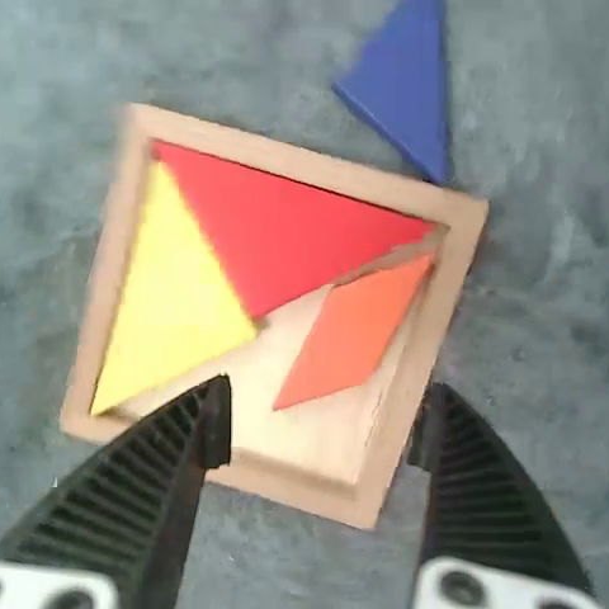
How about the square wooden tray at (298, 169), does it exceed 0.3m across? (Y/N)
N
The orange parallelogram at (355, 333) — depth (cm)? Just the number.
19.4
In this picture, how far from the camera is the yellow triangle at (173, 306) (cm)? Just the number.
20.0
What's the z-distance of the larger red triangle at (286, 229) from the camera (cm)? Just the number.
19.0
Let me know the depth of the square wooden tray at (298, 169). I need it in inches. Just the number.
7.4
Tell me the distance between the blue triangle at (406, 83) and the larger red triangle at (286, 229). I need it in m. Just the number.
0.059
